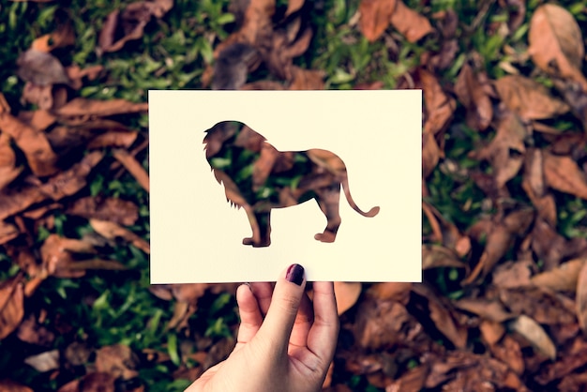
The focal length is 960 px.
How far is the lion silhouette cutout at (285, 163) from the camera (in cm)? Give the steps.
Endpoints: (207, 131), (379, 209)
Physical size ≈ 17.1 cm
Size in the image = √((379 - 207)² + (209 - 131)²) = 189 px
Distance from the camera = focal length · physical size / size in the image = 960 · 17.1 / 189 = 86.9 cm
